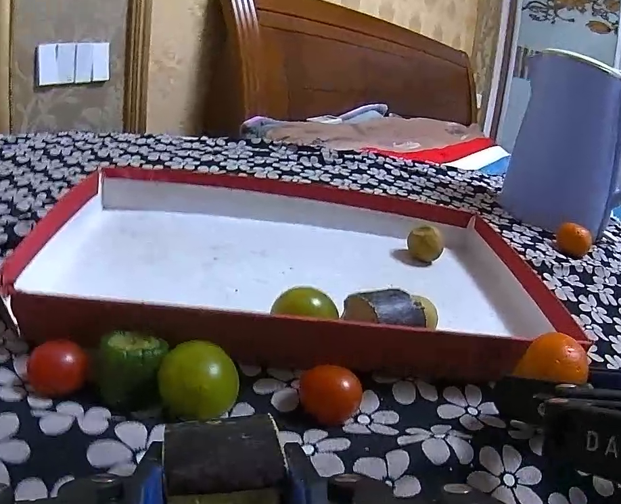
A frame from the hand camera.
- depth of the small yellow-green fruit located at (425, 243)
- about 37.8 cm
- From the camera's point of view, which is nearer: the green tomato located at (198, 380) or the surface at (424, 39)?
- the green tomato located at (198, 380)
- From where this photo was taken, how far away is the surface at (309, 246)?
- about 37.7 cm
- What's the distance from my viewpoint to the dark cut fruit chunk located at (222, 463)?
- about 12.4 cm
